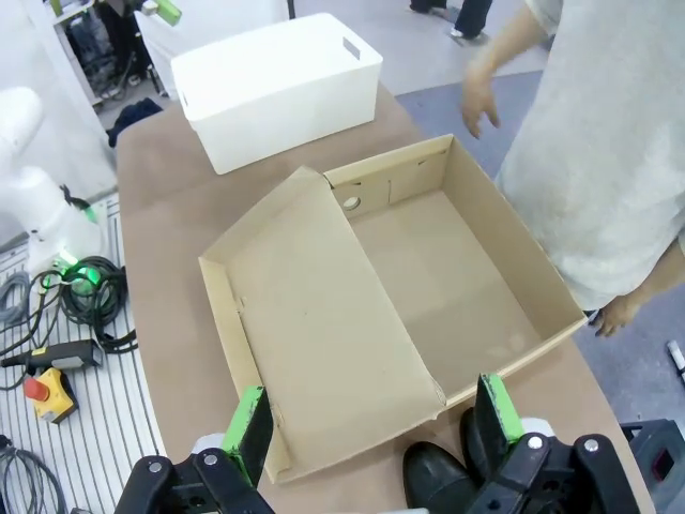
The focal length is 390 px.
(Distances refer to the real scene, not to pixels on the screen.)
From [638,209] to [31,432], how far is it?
111.0cm

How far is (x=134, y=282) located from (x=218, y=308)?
0.607ft

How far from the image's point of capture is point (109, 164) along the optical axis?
1.831 meters

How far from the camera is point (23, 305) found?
662 mm

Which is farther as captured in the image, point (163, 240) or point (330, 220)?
point (163, 240)

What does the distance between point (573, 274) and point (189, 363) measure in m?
0.603

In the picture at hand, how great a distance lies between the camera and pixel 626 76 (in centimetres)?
31.5

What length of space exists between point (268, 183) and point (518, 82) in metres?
2.474

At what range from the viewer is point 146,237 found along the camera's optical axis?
2.041ft

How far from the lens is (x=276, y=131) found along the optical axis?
65.0 centimetres

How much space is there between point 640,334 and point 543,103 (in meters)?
1.466

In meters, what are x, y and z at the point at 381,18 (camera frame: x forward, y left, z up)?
(2.767, -0.340, 2.078)

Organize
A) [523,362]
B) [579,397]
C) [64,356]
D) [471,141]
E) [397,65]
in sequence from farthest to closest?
[397,65] → [471,141] → [64,356] → [579,397] → [523,362]

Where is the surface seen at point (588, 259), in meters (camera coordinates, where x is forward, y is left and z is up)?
(0.515, -0.382, 0.012)

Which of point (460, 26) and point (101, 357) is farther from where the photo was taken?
point (460, 26)

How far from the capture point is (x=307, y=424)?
0.433 metres

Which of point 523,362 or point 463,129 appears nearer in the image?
point 523,362

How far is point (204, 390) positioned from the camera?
0.493 metres

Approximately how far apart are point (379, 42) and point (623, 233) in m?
2.671

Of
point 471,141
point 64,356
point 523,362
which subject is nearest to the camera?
point 523,362

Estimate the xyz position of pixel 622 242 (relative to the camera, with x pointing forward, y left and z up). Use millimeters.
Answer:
(448, -400, 36)

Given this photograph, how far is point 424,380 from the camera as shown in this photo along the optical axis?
1.220ft

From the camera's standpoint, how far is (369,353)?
16.04 inches
